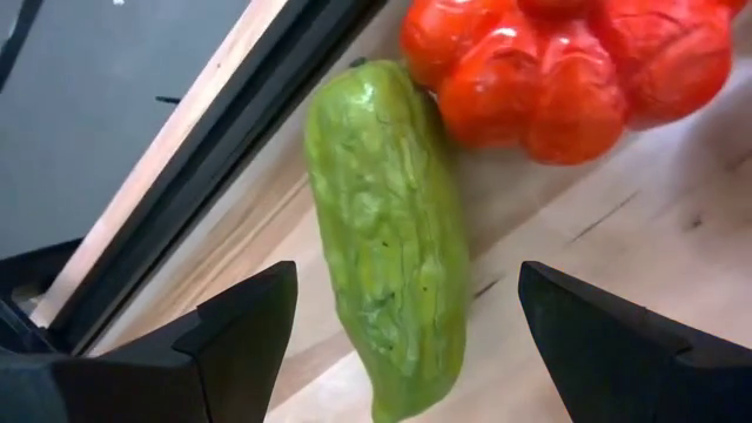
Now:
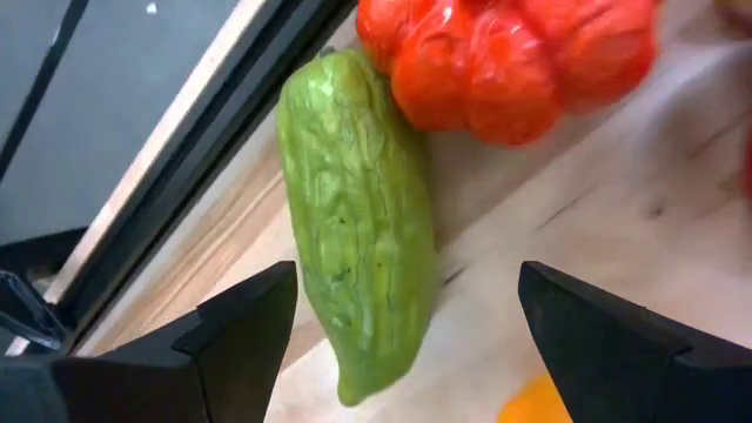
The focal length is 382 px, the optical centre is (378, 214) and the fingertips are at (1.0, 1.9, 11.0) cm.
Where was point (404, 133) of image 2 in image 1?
[443, 150]
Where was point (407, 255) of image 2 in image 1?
[452, 277]
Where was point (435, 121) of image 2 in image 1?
[490, 140]
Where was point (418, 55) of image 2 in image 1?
[482, 73]
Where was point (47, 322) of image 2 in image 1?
[37, 346]
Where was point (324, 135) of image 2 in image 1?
[365, 153]
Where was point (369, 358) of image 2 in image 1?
[412, 383]
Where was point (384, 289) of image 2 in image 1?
[430, 314]
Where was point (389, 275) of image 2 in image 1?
[435, 300]
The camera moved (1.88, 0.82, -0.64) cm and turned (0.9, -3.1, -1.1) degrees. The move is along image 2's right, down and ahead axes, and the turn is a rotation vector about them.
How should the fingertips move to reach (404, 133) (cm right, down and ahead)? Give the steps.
Same point in image 1: (443, 150)
Lens distortion: small
Without the rotation = (443, 150) rotated by (-0.9, 3.1, 1.1) degrees = (465, 157)
Parallax in x = 465 - 404 = 61 px
Pixels from centre = 465 - 378 = 87 px
Depth = (focal length * move right - pixels from centre * move ahead) / parallax = (382 * 1.88 - 87 * (-0.64)) / 61 = (718.16 - (-55.68)) / 61 = 773.84 / 61 = 12.7 cm
Right of the camera = (x - centre x) * depth / focal length = (404 - 378) * 12.7 / 382 = 0.9 cm
Down from the camera = (y - centre y) * depth / focal length = (133 - 214) * 12.7 / 382 = -2.7 cm
From the fingertips = (right, down, depth) - fingertips = (0.9, -2.7, 12.7) - (1.0, 1.9, 11.0) = (-0.1, -4.6, 1.7) cm
Between the fingers? no
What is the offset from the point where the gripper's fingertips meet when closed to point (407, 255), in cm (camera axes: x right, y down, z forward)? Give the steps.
Same point in image 1: (452, 277)
Lens distortion: small
Without the rotation = (452, 277) rotated by (-0.9, 3.1, 1.1) degrees = (473, 286)
Parallax in x = 473 - 407 = 66 px
Pixels from centre = 473 - 378 = 95 px
Depth = (focal length * move right - pixels from centre * move ahead) / parallax = (382 * 1.88 - 95 * (-0.64)) / 66 = (718.16 - (-60.8)) / 66 = 778.96 / 66 = 11.8 cm
Right of the camera = (x - centre x) * depth / focal length = (407 - 378) * 11.8 / 382 = 0.9 cm
Down from the camera = (y - centre y) * depth / focal length = (255 - 214) * 11.8 / 382 = 1.3 cm
From the fingertips = (right, down, depth) - fingertips = (0.9, 1.3, 11.8) - (1.0, 1.9, 11.0) = (-0.1, -0.6, 0.8) cm
Between the fingers? maybe
